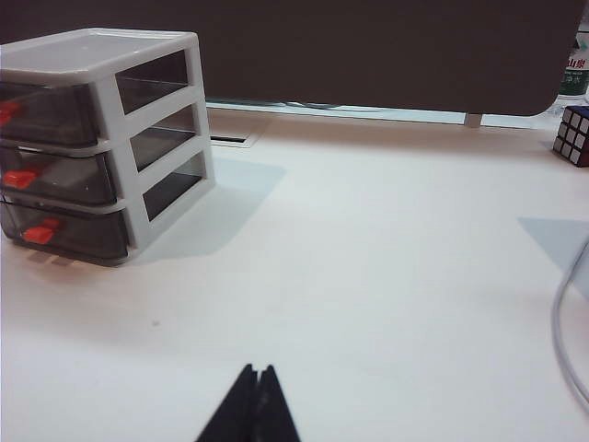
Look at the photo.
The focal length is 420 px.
From the wrist camera view, is the drawer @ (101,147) on the gripper's left side? Return a boolean. true
Quick check: fingertips to the drawer, along the approach axis, how far (mm)? 223 mm
